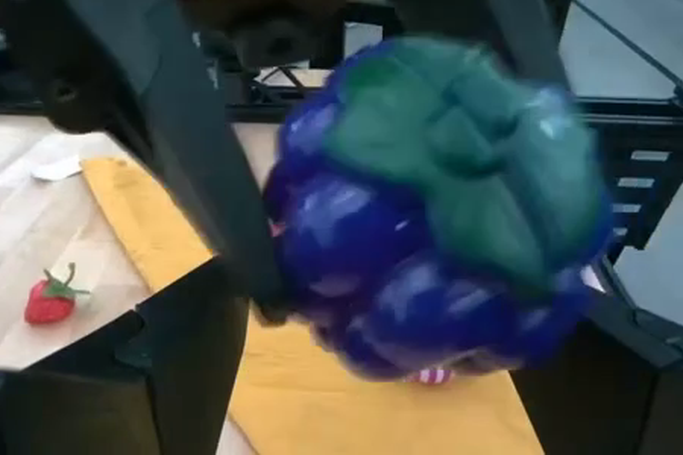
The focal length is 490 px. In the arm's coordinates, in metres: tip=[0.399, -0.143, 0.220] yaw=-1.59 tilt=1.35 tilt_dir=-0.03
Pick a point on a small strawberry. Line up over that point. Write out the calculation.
Small strawberry: at (52, 298)
Going straight down, the gripper lands: below the image
Offset right in the image ≈ -0.206 m
Offset up in the image ≈ 0.180 m
Image right, in the arm's axes = (cos(yaw), sin(yaw)) = (cos(-1.59), sin(-1.59)) = (-0.019, -1.000)
Image up, in the arm's axes = (-sin(yaw), cos(yaw)) = (1.000, -0.019)
Move = offset right * image right + offset up * image up = -0.206 * (-0.019, -1.000) + 0.180 * (1.000, -0.019) = (0.184, 0.203) m
Target = tip + move = (0.399, -0.143) + (0.184, 0.203) = (0.583, 0.060) m
Length of the move = sqrt(0.184^2 + 0.203^2) = 0.274 m
Already lined up (within 0.02 m)? 0.274 >= 0.02, so no
